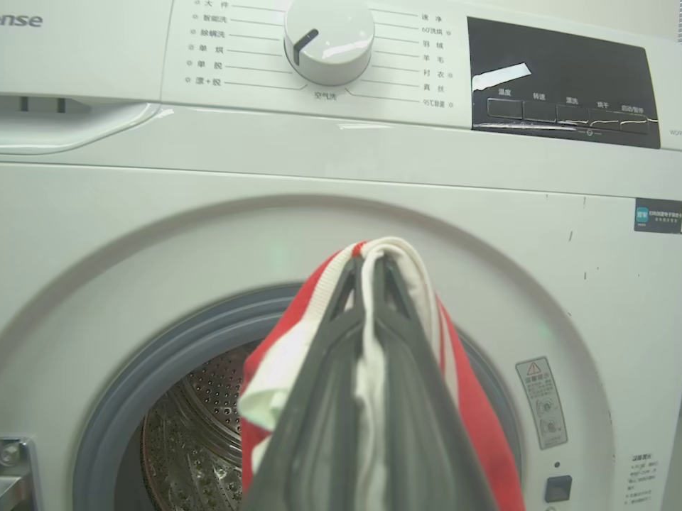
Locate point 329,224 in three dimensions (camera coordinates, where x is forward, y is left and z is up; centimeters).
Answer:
(24.1, 0.8, 2.1)

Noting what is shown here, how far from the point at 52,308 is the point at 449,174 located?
0.890 ft

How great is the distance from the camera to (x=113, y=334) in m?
0.249

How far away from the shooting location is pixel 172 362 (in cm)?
25.0

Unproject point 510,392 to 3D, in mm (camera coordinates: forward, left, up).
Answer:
(269, -134, -110)

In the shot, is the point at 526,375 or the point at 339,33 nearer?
the point at 339,33

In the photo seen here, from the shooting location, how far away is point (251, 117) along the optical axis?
0.725 ft

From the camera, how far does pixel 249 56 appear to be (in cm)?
22.0

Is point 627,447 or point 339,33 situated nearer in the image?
point 339,33

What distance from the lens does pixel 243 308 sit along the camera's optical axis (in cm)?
24.8

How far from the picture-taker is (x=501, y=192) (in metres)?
0.231

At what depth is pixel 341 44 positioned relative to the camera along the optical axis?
204 mm

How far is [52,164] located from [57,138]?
1.6 centimetres

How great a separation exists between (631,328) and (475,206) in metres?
0.160

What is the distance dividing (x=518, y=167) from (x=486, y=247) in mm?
60

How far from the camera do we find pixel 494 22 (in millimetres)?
235

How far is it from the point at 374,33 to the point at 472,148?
10.1 cm

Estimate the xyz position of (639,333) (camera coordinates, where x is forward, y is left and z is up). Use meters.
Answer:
(0.248, -0.231, -0.061)

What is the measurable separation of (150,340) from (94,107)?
15.1cm

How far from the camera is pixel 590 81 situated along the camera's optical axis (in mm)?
236
